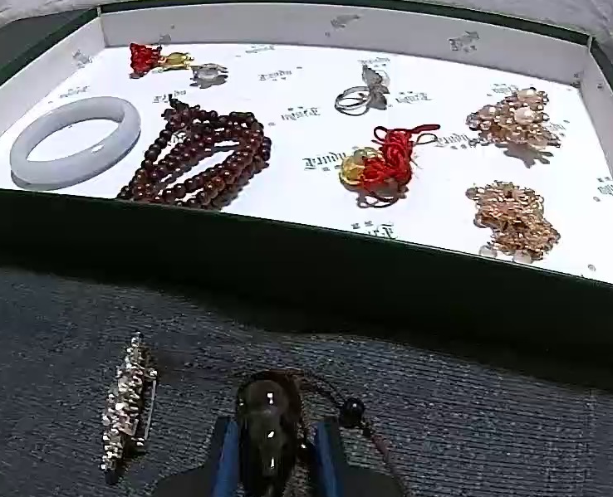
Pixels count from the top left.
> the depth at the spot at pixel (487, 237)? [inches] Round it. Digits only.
7
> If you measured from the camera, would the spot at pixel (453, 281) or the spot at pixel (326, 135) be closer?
spot at pixel (453, 281)
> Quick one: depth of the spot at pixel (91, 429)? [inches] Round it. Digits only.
5
